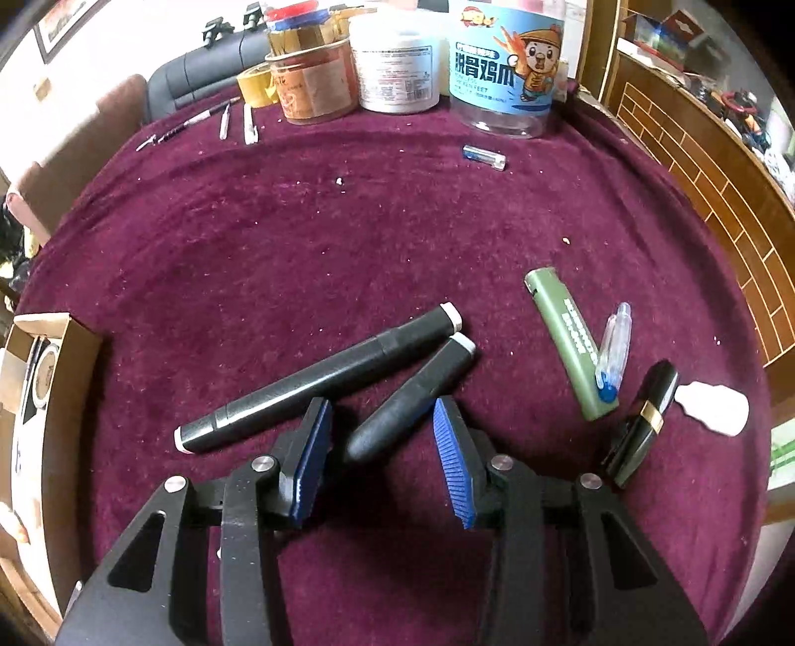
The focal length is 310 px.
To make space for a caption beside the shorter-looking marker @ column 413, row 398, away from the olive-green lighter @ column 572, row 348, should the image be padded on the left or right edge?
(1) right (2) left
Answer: (2)
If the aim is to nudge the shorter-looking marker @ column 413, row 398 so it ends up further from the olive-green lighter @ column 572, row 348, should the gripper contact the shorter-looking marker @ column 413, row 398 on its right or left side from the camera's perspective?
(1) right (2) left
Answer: (1)
